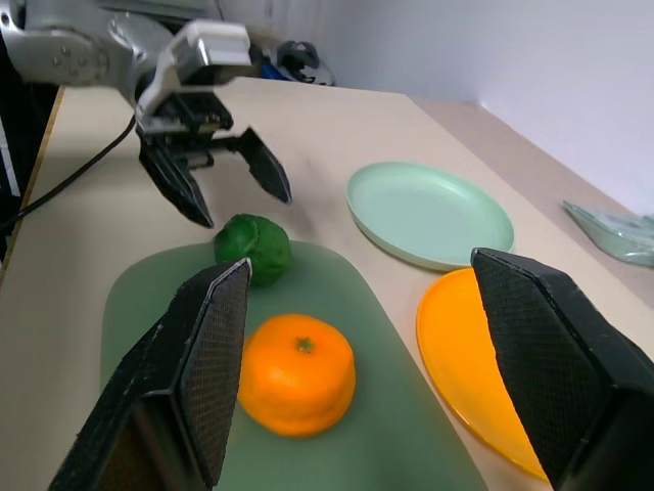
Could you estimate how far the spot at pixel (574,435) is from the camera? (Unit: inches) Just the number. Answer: 2.5
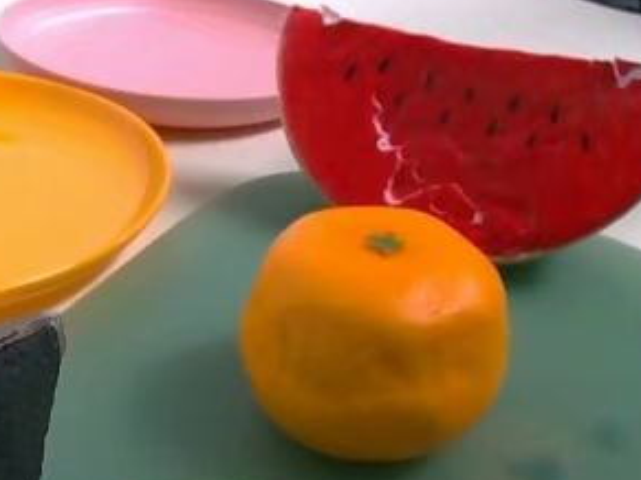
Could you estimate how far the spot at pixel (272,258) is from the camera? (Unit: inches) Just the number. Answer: 9.0
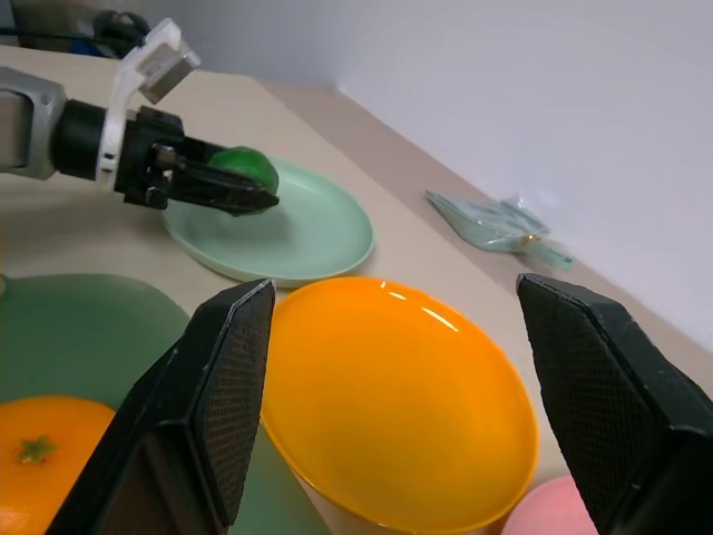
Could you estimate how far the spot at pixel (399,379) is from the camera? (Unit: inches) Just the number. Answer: 12.3
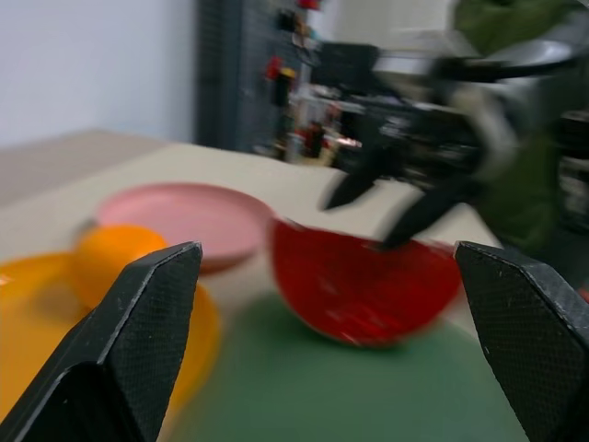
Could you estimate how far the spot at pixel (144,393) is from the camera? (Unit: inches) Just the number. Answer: 2.6
